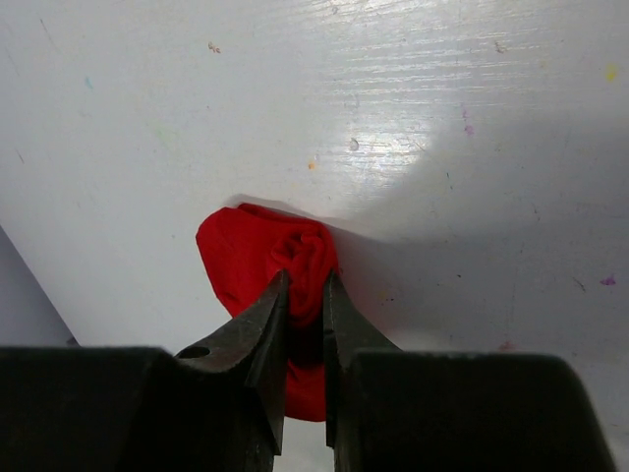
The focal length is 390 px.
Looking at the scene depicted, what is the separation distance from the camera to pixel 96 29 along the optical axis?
0.572 feet

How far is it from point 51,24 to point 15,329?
0.534m

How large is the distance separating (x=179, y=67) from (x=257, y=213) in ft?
0.221

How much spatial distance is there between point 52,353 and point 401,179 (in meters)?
0.106

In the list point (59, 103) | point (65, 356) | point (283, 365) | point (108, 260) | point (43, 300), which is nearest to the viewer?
point (65, 356)

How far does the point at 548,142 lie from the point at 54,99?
266mm

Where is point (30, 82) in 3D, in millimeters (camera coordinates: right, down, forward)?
(-182, -95, 239)

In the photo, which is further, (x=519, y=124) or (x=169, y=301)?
(x=169, y=301)

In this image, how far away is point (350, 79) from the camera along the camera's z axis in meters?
0.116

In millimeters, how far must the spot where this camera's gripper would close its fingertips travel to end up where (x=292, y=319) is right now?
21

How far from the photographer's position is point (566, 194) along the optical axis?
97 millimetres

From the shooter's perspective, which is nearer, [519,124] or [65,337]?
[519,124]

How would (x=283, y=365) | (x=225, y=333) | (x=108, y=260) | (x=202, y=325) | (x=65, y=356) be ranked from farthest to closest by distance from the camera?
(x=108, y=260) > (x=202, y=325) > (x=283, y=365) > (x=225, y=333) > (x=65, y=356)

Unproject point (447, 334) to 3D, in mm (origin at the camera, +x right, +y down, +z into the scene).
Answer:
(47, 38, 144)

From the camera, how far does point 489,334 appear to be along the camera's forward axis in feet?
0.437

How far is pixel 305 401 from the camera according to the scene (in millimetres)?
151

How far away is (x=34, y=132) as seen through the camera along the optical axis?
10.84 inches

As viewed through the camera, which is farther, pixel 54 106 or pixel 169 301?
pixel 169 301

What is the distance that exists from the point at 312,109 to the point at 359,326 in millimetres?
75

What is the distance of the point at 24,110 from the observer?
0.267 m

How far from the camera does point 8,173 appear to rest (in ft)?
1.184

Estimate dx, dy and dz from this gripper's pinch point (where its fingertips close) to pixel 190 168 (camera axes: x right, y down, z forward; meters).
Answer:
(-0.059, -0.050, 0.037)

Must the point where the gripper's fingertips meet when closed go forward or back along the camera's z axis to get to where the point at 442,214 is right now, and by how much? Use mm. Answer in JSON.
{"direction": "back", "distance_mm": 28}

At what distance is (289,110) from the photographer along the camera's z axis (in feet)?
0.443

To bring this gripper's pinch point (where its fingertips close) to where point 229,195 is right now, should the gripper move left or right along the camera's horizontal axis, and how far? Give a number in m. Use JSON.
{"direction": "left", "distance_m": 0.038}

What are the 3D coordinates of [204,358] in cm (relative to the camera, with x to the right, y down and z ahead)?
(-2.1, 2.3, 7.0)

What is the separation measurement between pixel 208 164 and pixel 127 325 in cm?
28.3
